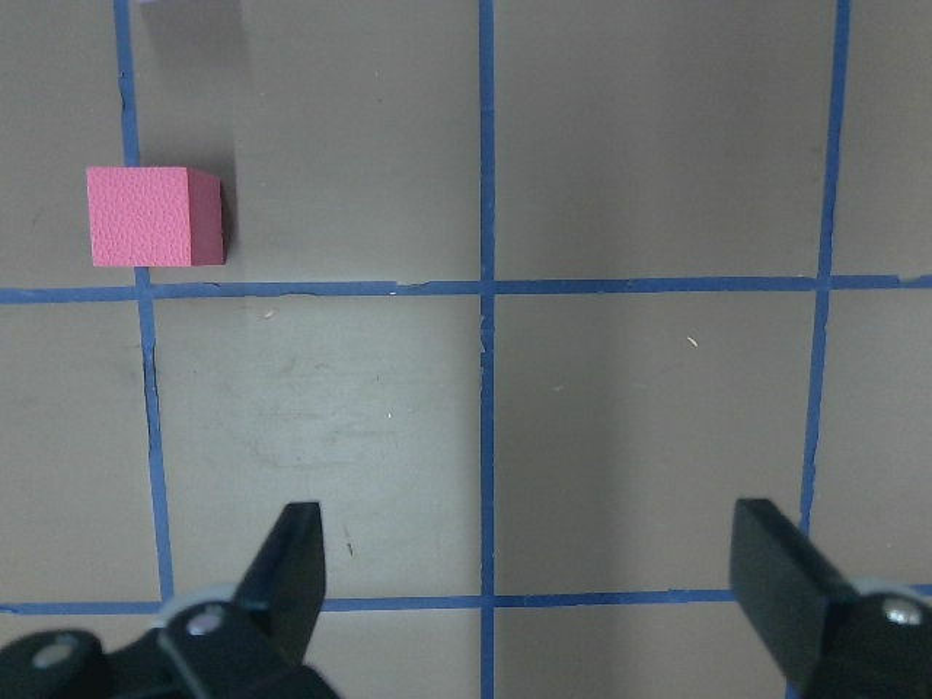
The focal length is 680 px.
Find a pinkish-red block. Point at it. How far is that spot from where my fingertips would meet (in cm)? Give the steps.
Where the fingertips would meet: pixel (527, 512), depth ≈ 15.9 cm
Pinkish-red block: pixel (153, 214), depth ≈ 40.9 cm
Ahead = object depth − fingertip depth = 40.9 − 15.9 = 25.0 cm
Right of the fingertips ≈ -20.7 cm
Down from the fingertips ≈ -11.8 cm
Distance = √(ahead² + right² + down²) = √(25.0² + (-20.7)² + (-11.8)²) = 34.5 cm
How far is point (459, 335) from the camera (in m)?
0.485
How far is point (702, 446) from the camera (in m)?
0.502
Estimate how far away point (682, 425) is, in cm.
50.0
